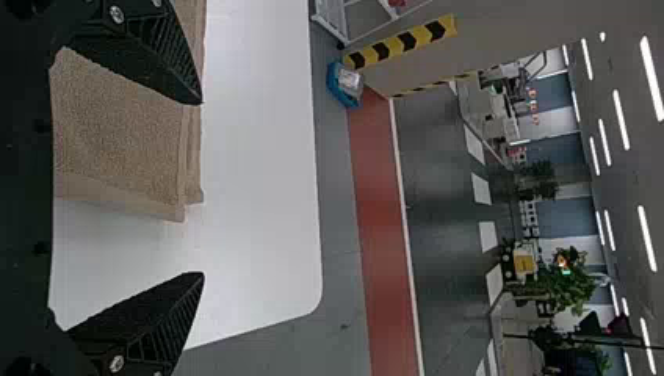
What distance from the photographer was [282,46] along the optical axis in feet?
1.716

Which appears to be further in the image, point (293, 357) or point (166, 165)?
point (293, 357)

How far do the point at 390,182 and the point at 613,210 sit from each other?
371.31 inches

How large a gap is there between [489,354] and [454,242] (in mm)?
2207

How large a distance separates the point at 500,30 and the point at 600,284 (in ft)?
33.607

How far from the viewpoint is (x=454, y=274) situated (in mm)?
4245

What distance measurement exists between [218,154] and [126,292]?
168mm

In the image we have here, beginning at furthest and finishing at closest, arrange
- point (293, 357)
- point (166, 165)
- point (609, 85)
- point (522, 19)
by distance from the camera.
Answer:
point (609, 85) > point (522, 19) > point (293, 357) > point (166, 165)

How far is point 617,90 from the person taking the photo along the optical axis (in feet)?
22.536

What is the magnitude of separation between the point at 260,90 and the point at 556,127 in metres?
14.624

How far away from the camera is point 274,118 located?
0.481 metres

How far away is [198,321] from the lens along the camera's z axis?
13.14 inches

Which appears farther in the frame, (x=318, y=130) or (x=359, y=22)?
(x=359, y=22)

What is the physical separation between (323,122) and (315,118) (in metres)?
0.078

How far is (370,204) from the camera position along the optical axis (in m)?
2.512

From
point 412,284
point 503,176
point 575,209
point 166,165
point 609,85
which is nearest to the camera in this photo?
point 166,165

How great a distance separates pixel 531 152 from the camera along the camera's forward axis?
1297.5cm

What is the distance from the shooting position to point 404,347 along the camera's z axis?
8.709 ft

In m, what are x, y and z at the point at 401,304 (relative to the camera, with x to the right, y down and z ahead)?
(0.518, 0.948, 2.722)

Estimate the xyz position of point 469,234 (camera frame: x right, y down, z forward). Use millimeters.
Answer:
(2076, 750, 5340)

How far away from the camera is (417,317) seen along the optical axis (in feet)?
9.747

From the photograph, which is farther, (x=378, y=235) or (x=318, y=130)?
(x=378, y=235)

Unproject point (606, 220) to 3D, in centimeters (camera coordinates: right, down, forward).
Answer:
(820.1, 102.0, 1024.0)
